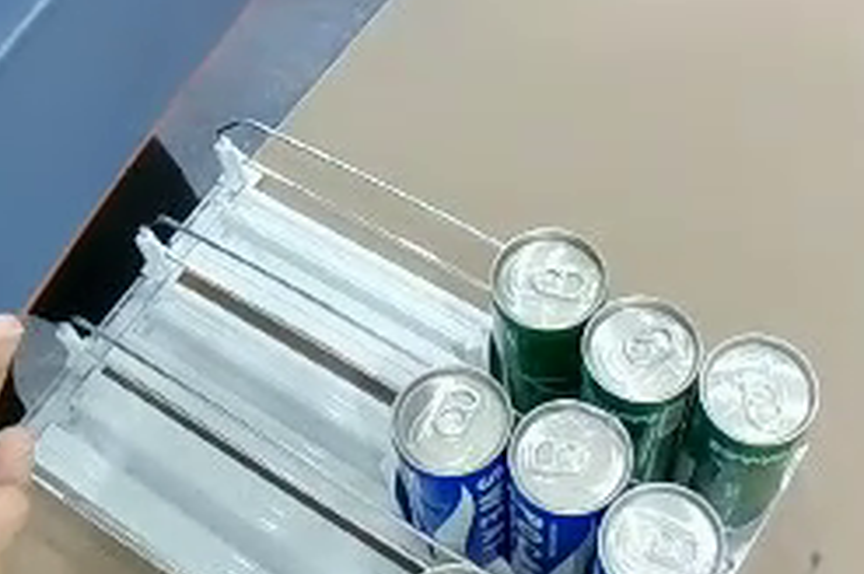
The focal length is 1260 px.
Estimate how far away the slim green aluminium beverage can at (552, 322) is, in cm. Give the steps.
Real span ≈ 4.0 cm
Endpoints: (494, 322), (585, 322)
Span in pixels = 585 - 494 = 91 px
Distance from the camera = focal length × real span / span in pixels = 1260 × 4.0 / 91 = 55.4 cm
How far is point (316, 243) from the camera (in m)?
0.73
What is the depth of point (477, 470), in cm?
51.8
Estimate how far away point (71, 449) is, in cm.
70.2
